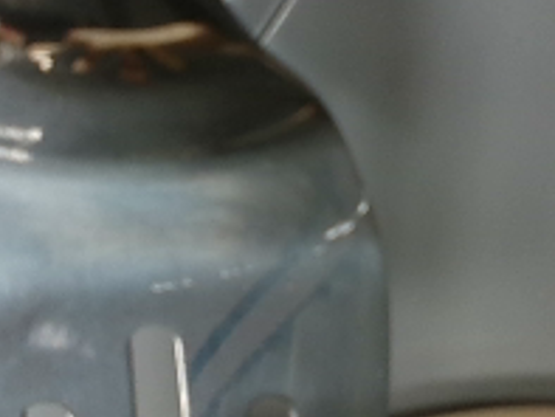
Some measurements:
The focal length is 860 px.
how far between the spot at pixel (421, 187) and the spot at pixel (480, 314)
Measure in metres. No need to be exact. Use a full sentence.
The distance from the spot at pixel (421, 187) to the spot at pixel (480, 314) is 0.03 m.
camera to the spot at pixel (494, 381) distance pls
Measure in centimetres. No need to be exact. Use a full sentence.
From the viewpoint of this photo, the spot at pixel (494, 381) is 16 cm away.
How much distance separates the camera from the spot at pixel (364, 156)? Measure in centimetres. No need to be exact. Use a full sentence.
The range from the camera to the spot at pixel (364, 156) is 14 cm.
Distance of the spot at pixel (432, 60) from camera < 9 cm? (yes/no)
no
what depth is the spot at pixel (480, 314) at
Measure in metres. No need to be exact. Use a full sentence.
The spot at pixel (480, 314) appears at a camera distance of 0.15 m.
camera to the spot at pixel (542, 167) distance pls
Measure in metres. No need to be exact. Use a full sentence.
The spot at pixel (542, 167) is at a depth of 0.14 m.
